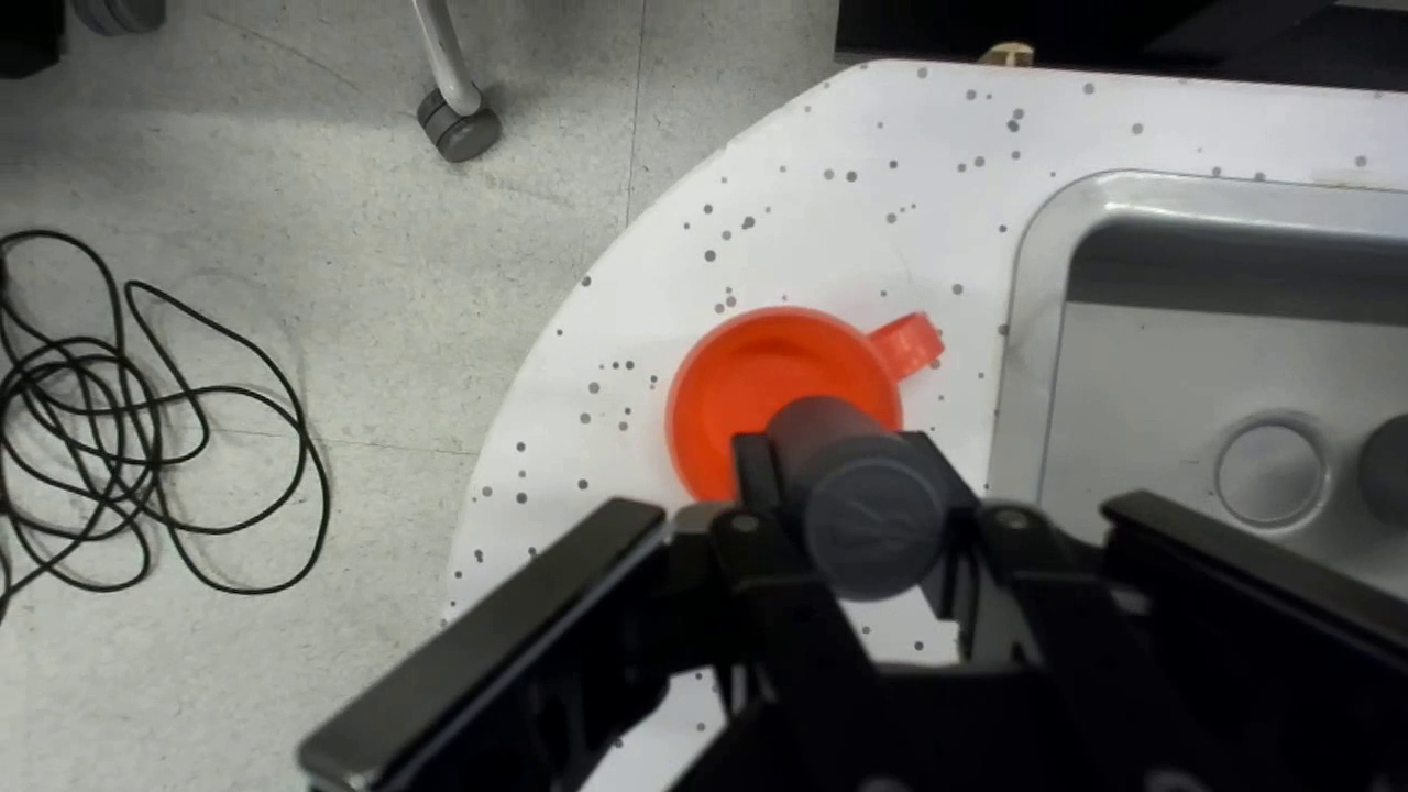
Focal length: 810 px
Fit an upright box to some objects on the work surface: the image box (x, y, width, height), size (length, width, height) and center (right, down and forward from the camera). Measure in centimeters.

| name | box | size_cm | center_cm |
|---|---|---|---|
| red cup | [667, 307, 277, 194] | [7.5, 4.1, 3.8] | [2.4, -0.5, 21.9] |

